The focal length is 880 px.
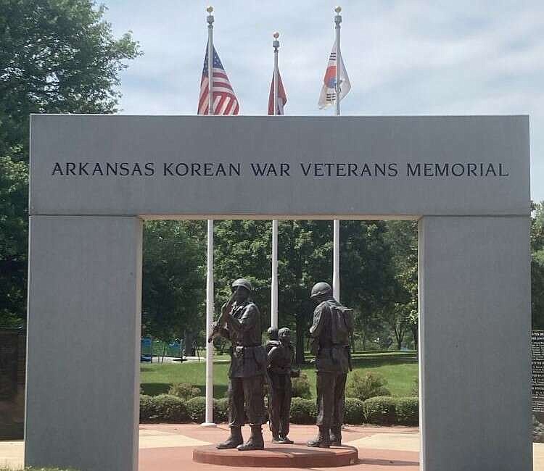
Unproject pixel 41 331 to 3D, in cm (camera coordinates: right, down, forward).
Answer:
(-271, 113, 1040)

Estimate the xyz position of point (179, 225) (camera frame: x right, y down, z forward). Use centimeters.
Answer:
(-349, -37, 3341)

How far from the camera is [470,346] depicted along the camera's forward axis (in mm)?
10391

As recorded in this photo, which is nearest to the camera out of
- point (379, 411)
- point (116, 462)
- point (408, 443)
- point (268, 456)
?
point (116, 462)

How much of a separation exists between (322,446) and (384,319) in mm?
39543

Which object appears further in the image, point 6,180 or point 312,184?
point 6,180

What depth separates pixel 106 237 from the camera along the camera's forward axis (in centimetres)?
1046

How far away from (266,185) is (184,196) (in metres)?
0.98

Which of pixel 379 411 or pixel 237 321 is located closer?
pixel 237 321

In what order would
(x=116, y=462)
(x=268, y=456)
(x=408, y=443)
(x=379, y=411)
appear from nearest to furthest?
(x=116, y=462) → (x=268, y=456) → (x=408, y=443) → (x=379, y=411)

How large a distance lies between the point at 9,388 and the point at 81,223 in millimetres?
9870

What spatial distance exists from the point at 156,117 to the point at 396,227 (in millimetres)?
52545

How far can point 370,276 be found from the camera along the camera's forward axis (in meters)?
44.5

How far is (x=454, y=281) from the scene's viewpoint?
34.3ft

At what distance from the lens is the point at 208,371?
19812 mm

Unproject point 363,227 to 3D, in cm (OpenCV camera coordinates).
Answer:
(456, -38, 4431)

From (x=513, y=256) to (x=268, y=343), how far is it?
539 centimetres

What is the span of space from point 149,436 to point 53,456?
8.02 meters

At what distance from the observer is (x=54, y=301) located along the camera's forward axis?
34.1 ft

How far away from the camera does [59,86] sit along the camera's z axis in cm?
2744

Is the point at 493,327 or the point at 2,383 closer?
the point at 493,327

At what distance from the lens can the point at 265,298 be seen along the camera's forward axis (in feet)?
136

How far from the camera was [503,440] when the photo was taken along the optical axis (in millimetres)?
10359
